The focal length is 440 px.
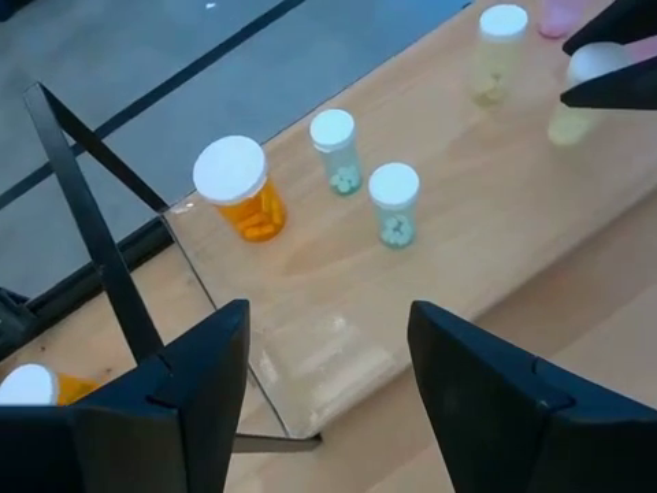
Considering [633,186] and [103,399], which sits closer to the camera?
[103,399]

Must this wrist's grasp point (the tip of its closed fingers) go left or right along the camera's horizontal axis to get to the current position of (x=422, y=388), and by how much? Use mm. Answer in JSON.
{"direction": "right", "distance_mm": 20}

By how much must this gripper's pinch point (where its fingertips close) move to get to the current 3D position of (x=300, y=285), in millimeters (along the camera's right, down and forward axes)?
(-19, 6, 183)

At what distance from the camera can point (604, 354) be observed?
0.947 feet

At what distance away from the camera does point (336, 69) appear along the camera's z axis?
5.493ft

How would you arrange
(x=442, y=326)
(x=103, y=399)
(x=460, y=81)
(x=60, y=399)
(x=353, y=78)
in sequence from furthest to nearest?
(x=353, y=78) > (x=460, y=81) > (x=60, y=399) > (x=442, y=326) > (x=103, y=399)

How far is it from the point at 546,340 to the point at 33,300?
39.7 centimetres

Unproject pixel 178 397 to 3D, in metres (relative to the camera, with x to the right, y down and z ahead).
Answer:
(-0.021, 0.021, 0.061)

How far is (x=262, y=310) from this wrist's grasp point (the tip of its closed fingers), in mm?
186

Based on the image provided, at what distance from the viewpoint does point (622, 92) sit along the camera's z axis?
0.705 ft

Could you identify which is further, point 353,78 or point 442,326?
point 353,78

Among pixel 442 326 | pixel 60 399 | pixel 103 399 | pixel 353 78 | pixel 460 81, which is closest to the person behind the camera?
pixel 103 399

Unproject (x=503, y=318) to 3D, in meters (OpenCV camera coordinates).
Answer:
(0.115, 0.048, 0.306)

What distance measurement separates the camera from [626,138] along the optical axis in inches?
11.68

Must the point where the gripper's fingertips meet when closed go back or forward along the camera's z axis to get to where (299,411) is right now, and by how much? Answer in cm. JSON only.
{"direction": "forward", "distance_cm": 14.8}

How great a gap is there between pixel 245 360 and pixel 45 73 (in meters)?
2.463

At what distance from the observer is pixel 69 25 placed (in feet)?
6.949

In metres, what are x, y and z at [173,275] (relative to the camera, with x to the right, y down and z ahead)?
(-0.130, 0.025, 0.360)

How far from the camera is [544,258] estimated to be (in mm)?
275

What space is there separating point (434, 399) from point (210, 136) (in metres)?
1.670

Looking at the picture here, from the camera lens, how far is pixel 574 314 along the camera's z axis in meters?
0.301

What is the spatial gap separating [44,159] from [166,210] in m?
1.788

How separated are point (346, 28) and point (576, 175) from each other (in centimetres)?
168.2

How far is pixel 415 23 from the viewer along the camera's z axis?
5.592 feet

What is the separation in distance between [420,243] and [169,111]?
1687 millimetres

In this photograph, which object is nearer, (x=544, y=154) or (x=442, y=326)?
(x=442, y=326)

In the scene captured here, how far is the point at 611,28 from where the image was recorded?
22.9cm
